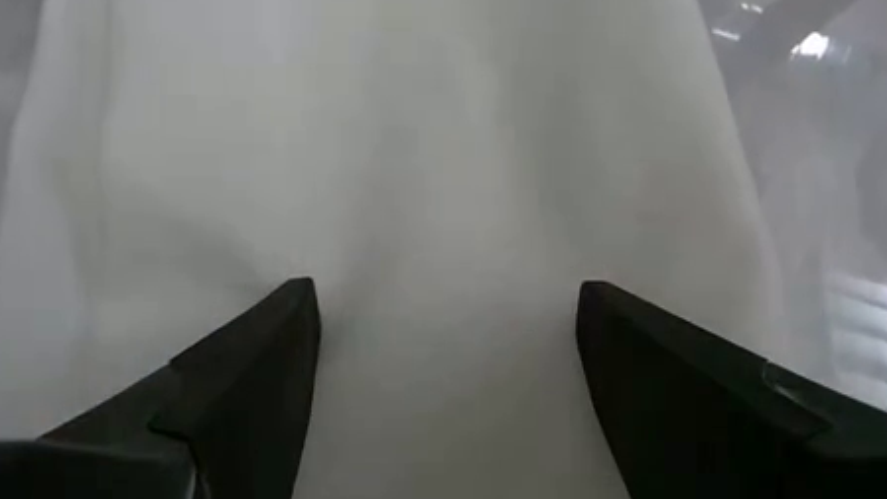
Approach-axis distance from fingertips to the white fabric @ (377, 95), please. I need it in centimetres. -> 3.8
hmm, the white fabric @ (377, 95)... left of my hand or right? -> left
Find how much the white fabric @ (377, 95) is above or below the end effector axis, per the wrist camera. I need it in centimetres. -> 3.0 up
